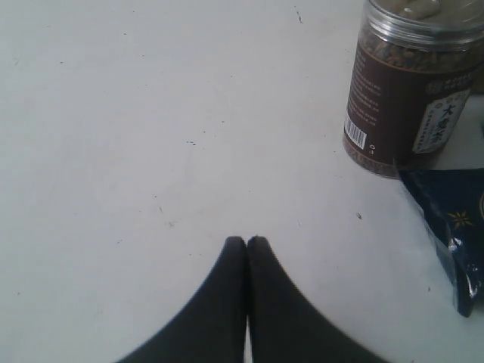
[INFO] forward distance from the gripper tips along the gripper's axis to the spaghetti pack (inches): 3.3
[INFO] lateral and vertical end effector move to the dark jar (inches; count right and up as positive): 3.8, 1.4
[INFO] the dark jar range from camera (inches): 8.5
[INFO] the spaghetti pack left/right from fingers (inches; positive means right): 4.7
